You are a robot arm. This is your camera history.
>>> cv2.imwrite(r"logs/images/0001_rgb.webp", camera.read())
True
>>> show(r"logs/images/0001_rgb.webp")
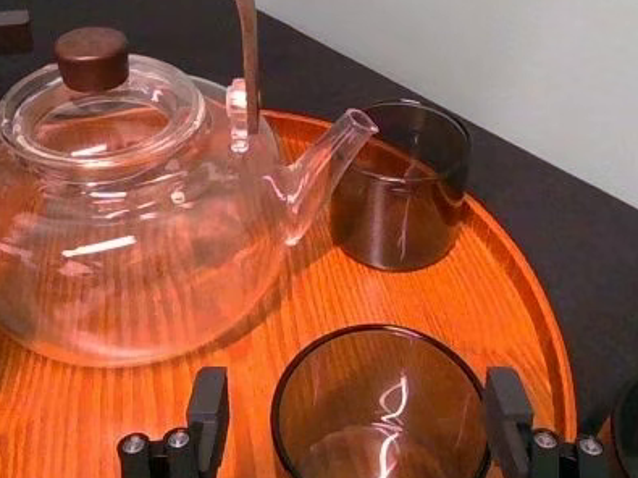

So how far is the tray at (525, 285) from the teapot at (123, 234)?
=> Looks like 17.9 centimetres.
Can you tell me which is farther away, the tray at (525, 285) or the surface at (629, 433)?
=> The more distant is the tray at (525, 285).
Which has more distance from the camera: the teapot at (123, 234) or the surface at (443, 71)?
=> It would be the surface at (443, 71).
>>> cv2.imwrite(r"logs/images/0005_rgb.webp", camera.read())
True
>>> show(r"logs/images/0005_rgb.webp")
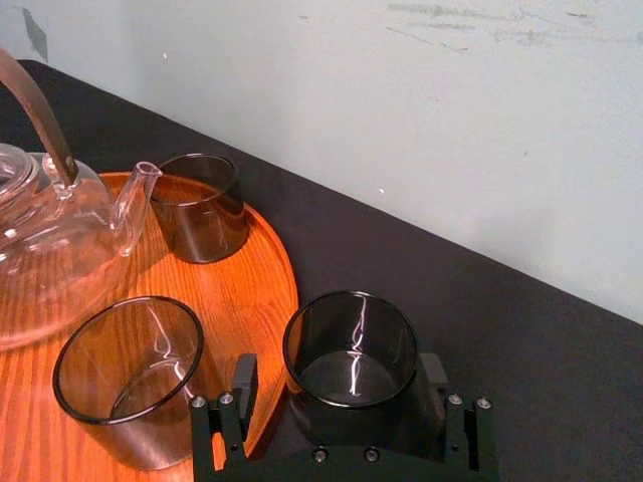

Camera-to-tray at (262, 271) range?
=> Its depth is about 30.4 centimetres.
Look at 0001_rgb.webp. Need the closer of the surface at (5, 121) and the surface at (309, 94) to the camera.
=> The surface at (5, 121), I think.
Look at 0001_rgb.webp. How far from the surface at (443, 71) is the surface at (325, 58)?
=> Somewhere around 10.4 centimetres.
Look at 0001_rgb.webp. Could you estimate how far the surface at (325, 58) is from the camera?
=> Looks like 49.3 centimetres.
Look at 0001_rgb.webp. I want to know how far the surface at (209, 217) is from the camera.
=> It's roughly 24.9 centimetres from the lens.
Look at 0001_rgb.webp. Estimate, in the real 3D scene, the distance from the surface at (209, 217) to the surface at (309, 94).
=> About 22.7 centimetres.
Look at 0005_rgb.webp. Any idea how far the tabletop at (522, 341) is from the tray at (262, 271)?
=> Just about 18.9 centimetres.
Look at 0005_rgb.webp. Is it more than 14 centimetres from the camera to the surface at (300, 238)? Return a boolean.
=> true
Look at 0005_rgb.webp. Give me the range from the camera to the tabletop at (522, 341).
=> The depth is 26.0 centimetres.
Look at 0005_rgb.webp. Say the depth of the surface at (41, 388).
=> That's 23.4 centimetres.
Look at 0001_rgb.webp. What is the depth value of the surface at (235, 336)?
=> Close to 28.7 centimetres.
